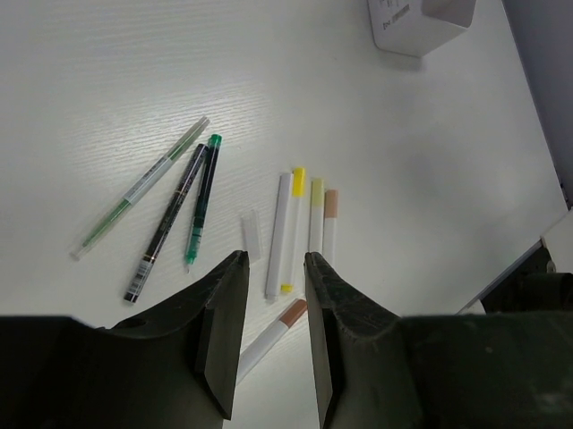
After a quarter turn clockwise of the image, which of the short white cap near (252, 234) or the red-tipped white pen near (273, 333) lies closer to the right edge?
the short white cap
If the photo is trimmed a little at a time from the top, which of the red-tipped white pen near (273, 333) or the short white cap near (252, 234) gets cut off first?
the short white cap
